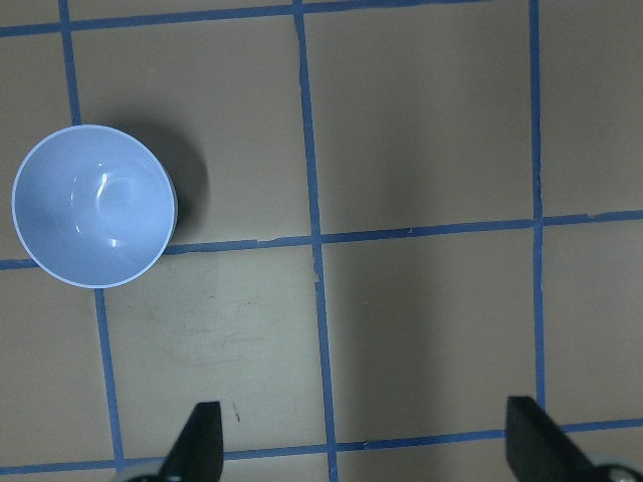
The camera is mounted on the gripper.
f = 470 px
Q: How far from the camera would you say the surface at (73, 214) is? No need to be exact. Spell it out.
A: forty-eight centimetres
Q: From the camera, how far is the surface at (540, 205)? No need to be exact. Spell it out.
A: fifty-one centimetres
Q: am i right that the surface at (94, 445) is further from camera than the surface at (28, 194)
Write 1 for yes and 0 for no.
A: 1
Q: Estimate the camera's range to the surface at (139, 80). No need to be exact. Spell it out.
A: forty-nine centimetres
